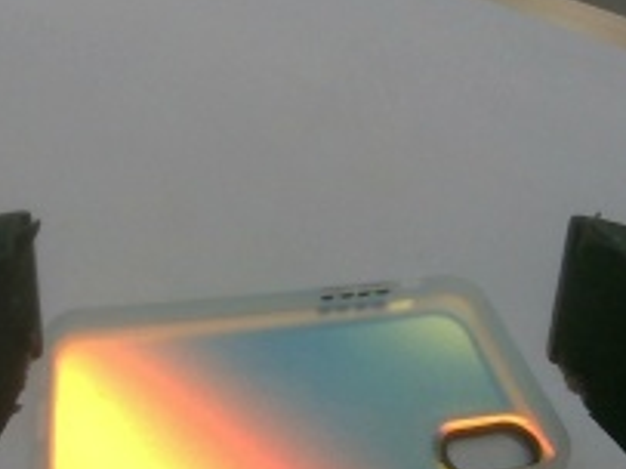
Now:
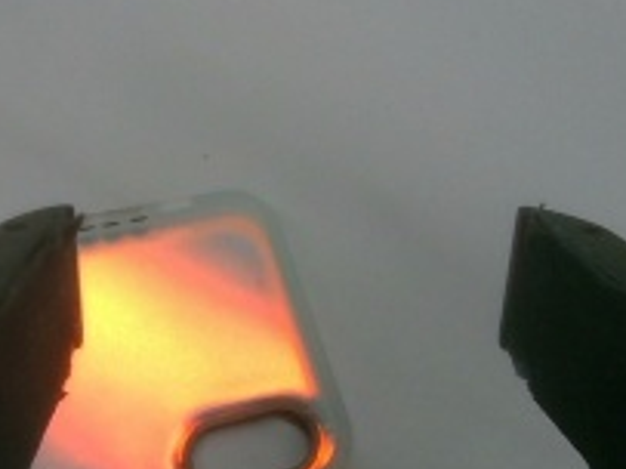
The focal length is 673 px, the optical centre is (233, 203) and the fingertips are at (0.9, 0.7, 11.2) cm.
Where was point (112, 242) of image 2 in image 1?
[362, 308]
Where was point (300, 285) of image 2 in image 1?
[511, 340]
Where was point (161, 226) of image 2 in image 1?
[396, 299]
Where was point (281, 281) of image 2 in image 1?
[492, 338]
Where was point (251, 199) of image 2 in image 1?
[465, 281]
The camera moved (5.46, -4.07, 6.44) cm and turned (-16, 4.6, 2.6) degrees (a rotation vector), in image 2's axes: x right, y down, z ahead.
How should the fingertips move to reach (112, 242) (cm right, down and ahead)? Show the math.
Match in image 1: (362, 308)
Lens distortion: small
With the camera's turn undone = (362, 308) rotated by (16, -4.6, -2.6) degrees = (306, 114)
Shift in x = 306 - 112 = 194 px
Pixels from centre = 306 - 233 = 73 px
Depth = (focal length * move right - pixels from centre * move ahead) / shift = (673 * 5.46 - 73 * 6.44) / 194 = (3674.58 - 470.12) / 194 = 3204.46 / 194 = 16.5 cm
Right of the camera = (x - centre x) * depth / focal length = (112 - 233) * 16.5 / 673 = -3.0 cm
Down from the camera = (y - centre y) * depth / focal length = (242 - 203) * 16.5 / 673 = 1.0 cm
Offset = (right, down, depth) - fingertips = (-3.0, 1.0, 16.5) - (0.9, 0.7, 11.2) = (-3.9, 0.3, 5.3) cm
Between the fingers? no
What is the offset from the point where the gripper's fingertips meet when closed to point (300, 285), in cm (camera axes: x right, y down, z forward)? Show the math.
Match in image 1: (511, 340)
Lens distortion: small
With the camera's turn undone = (511, 340) rotated by (16, -4.6, -2.6) degrees = (447, 138)
Shift in x = 447 - 300 = 147 px
Pixels from centre = 447 - 233 = 214 px
Depth = (focal length * move right - pixels from centre * move ahead) / shift = (673 * 5.46 - 214 * 6.44) / 147 = (3674.58 - 1378.16) / 147 = 2296.42 / 147 = 15.6 cm
Right of the camera = (x - centre x) * depth / focal length = (300 - 233) * 15.6 / 673 = 1.6 cm
Down from the camera = (y - centre y) * depth / focal length = (285 - 203) * 15.6 / 673 = 1.9 cm
Offset = (right, down, depth) - fingertips = (1.6, 1.9, 15.6) - (0.9, 0.7, 11.2) = (0.7, 1.2, 4.4) cm
Between the fingers? no
